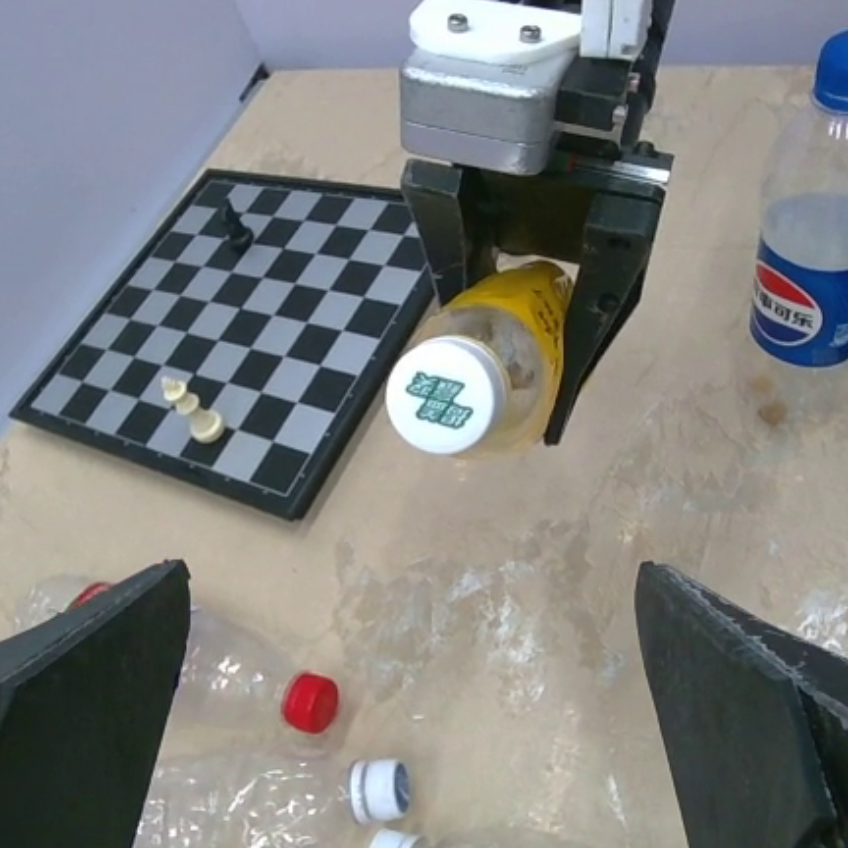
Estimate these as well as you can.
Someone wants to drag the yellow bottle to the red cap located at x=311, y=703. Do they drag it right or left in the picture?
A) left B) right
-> A)
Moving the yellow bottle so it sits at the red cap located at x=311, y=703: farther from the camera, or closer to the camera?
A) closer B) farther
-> B)
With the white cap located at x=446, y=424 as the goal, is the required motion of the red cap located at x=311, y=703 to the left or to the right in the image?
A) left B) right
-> B)
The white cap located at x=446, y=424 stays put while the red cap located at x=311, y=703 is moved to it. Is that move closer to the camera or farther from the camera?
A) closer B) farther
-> A)
